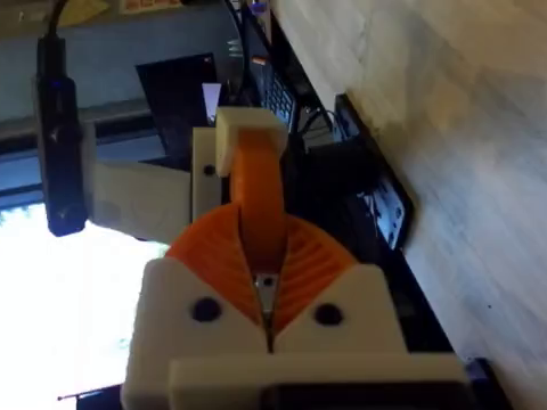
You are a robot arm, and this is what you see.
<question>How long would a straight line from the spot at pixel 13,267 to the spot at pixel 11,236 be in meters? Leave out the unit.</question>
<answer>0.265</answer>
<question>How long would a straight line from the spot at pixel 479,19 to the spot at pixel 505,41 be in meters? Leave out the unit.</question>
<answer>0.027</answer>
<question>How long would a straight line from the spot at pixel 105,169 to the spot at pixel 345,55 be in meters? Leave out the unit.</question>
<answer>0.309</answer>
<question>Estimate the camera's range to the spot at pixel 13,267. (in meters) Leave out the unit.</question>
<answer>3.243</answer>
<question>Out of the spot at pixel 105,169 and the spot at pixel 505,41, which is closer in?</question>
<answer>spot at pixel 505,41</answer>
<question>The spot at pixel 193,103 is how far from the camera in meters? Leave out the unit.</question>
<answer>2.017</answer>
